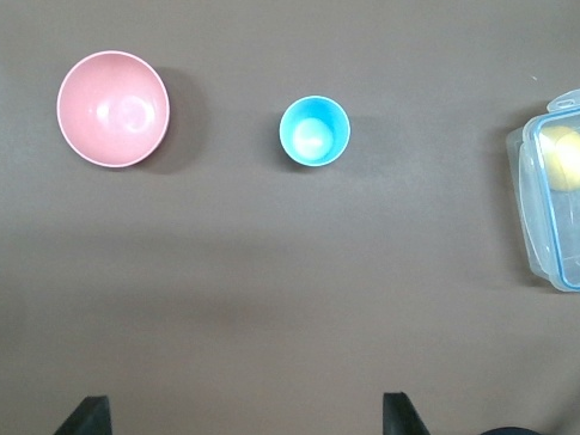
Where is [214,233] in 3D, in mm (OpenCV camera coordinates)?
(-98, 21, 599)

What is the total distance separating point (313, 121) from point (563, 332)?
423mm

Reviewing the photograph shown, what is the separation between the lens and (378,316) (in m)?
0.601

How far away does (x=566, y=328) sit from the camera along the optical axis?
1.965ft

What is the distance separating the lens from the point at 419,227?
595 mm

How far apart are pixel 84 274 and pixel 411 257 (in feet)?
1.412

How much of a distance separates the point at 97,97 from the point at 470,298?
1.757 ft

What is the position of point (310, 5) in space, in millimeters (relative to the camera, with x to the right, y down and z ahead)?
(25, -264, 582)

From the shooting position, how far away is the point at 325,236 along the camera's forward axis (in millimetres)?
597

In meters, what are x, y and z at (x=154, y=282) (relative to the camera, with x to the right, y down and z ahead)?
(-0.178, 0.086, 0.604)

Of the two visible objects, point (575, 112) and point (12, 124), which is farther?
point (12, 124)

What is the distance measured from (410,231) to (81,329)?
454 millimetres

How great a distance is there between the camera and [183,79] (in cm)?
59.0

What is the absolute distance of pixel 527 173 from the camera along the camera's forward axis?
20.87 inches

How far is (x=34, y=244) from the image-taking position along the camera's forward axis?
0.604 m

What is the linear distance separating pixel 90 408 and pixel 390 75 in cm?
54.1

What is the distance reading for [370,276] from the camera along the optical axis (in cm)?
59.9

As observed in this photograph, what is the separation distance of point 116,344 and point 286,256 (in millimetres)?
258

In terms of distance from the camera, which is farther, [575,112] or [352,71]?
[352,71]

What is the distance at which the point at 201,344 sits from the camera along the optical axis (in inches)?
23.88
